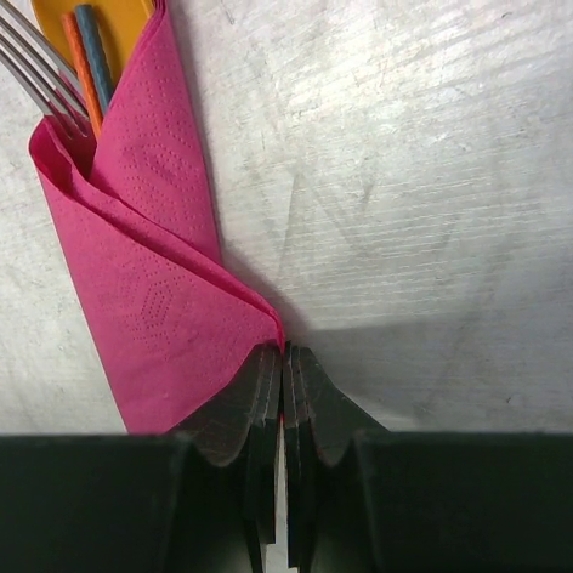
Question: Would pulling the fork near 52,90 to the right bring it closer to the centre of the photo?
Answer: yes

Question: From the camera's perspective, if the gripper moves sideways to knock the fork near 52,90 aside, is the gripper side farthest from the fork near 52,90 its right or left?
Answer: right

